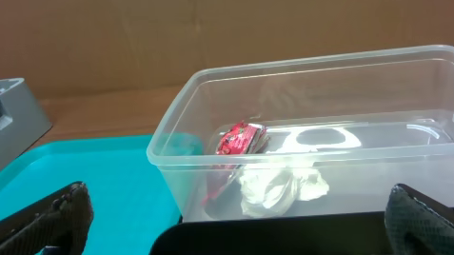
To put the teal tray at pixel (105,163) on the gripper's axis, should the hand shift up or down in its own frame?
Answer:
Down.
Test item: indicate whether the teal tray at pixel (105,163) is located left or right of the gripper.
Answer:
Left.
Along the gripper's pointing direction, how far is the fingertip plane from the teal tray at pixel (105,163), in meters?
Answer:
0.284 m.
